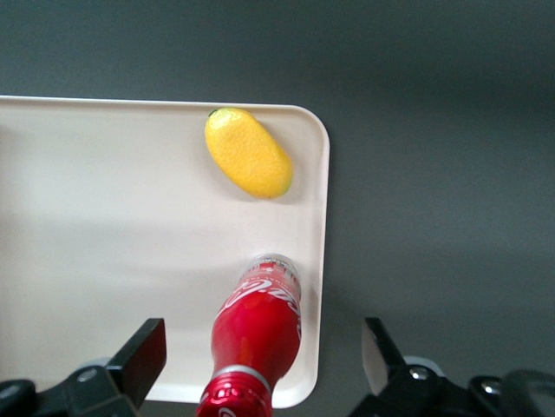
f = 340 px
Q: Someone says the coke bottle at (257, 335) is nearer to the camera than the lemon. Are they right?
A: Yes
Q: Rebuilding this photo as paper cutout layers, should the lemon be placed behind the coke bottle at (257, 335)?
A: Yes
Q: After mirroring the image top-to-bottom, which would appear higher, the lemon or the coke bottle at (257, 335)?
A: The coke bottle
